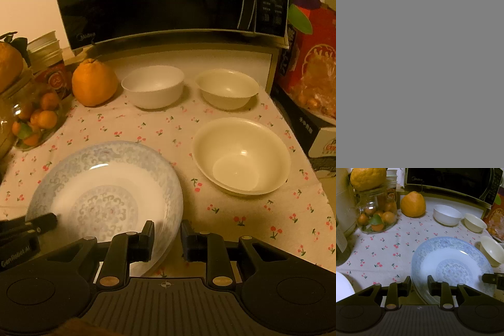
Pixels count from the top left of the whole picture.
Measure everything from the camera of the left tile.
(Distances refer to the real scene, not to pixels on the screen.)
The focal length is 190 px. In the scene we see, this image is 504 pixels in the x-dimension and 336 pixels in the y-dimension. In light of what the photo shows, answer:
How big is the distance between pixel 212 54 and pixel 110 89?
0.236 m

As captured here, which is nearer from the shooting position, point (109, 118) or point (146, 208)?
point (146, 208)

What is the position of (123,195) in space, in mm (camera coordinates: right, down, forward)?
(-48, 30, 205)

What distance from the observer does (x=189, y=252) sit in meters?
0.092

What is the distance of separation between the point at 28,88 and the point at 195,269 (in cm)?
37.2

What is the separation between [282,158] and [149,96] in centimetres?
21.2

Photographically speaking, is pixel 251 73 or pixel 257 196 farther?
pixel 251 73

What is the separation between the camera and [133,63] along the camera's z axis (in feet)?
1.263

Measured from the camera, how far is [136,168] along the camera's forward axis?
0.225 metres

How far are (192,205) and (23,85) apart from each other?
1.092ft

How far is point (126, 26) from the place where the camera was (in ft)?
0.920

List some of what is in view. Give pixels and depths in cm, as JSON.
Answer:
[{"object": "large cream bowl", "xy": [240, 155], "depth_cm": 24.4}, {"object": "smaller cream bowl", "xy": [226, 87], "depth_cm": 34.2}, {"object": "white bowl", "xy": [153, 85], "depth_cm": 35.6}, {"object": "blue-patterned plate", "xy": [106, 191], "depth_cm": 21.1}]

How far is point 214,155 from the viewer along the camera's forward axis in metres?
0.240

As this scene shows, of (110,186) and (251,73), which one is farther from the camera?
(251,73)

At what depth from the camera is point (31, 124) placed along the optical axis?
11.02 inches

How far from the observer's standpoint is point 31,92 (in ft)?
0.868

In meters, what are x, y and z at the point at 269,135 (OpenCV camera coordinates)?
(0.127, -0.042, 0.216)

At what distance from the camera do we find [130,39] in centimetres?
36.4
